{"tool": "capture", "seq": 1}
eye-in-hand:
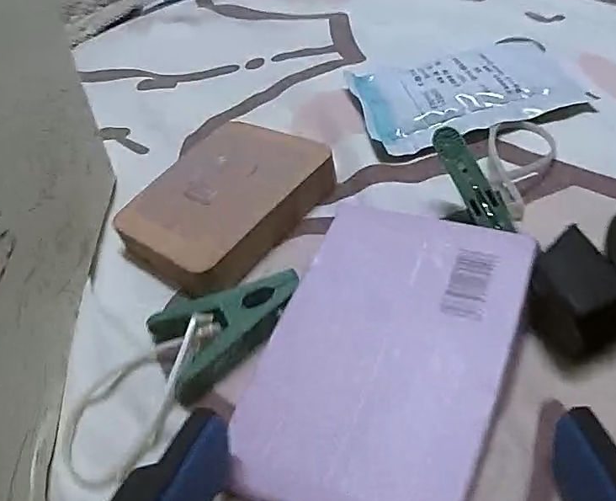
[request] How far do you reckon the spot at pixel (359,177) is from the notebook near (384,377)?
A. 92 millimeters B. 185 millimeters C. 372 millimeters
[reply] A
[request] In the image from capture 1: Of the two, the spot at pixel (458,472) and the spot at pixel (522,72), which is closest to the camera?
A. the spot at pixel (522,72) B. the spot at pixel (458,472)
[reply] B
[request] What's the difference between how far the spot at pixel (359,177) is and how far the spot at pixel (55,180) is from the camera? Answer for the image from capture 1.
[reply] 26 millimeters
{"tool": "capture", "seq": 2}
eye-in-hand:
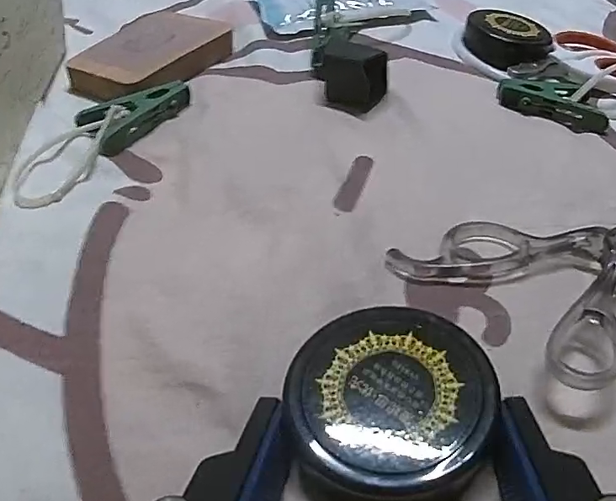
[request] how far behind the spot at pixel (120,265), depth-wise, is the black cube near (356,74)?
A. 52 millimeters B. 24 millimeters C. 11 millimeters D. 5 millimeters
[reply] A
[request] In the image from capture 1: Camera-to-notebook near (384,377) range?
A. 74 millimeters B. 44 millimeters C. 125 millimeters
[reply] C
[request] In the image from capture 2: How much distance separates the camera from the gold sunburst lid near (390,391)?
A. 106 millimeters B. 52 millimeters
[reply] A
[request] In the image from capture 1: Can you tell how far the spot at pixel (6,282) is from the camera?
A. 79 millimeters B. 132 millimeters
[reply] B
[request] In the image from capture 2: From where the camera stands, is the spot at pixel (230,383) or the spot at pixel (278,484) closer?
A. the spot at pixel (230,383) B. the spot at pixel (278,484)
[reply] B
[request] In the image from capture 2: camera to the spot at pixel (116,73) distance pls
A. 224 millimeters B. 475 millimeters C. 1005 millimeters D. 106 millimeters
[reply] A
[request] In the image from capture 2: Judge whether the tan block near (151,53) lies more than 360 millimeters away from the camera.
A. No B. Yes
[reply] A
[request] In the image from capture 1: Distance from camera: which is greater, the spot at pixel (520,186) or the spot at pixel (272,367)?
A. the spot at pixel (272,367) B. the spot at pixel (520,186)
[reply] B
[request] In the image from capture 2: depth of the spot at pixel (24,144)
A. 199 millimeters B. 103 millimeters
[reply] A
